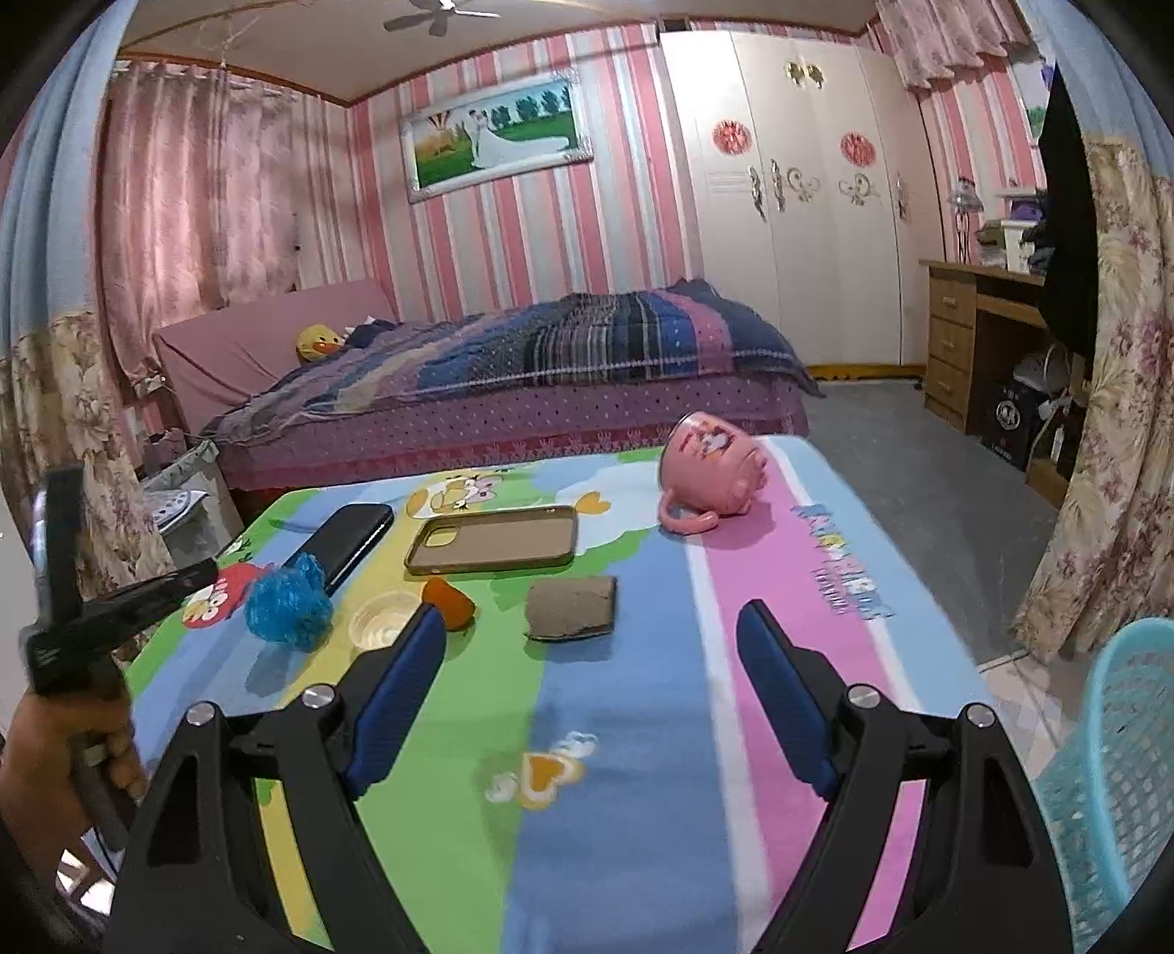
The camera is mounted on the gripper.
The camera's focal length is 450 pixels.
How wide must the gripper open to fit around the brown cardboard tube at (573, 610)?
roughly 5.6 cm

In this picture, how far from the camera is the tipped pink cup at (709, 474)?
roughly 34.2 cm

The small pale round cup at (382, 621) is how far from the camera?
roughly 30.3 cm

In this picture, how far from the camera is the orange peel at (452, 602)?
roughly 28.0 cm

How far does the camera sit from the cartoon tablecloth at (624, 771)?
roughly 18.5 cm

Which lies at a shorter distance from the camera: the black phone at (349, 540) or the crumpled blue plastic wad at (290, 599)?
the crumpled blue plastic wad

